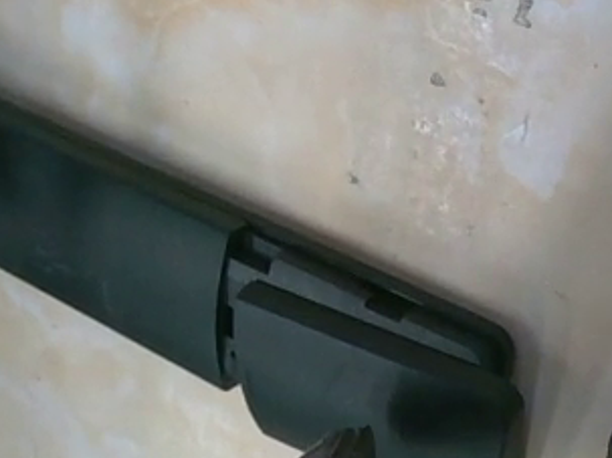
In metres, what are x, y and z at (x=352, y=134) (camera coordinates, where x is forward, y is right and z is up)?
(0.157, 0.009, 0.016)

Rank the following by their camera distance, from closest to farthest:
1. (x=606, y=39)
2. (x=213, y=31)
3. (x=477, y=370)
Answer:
(x=606, y=39) → (x=477, y=370) → (x=213, y=31)

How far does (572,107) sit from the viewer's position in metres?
0.129

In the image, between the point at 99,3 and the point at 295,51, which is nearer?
the point at 295,51

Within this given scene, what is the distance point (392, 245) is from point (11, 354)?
0.137 metres

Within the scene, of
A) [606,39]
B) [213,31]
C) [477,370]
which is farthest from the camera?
[213,31]

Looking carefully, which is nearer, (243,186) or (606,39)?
(606,39)

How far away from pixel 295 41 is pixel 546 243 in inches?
2.21

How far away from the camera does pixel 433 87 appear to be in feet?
0.471

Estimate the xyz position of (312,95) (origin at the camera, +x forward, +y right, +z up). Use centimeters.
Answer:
(16.0, 0.2, 2.3)

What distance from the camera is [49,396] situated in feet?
0.820

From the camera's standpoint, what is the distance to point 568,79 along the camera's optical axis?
128 mm

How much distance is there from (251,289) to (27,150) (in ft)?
0.197

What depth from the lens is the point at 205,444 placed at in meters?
0.214

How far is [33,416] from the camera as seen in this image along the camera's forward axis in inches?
10.16

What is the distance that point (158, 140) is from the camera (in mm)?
189

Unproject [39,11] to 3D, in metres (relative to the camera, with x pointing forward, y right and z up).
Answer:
(0.199, -0.052, 0.043)

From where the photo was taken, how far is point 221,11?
16.8 centimetres

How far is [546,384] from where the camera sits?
147 mm

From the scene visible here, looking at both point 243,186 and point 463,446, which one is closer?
point 463,446

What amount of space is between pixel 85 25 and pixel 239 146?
0.042 metres

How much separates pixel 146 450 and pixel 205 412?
2.9 cm
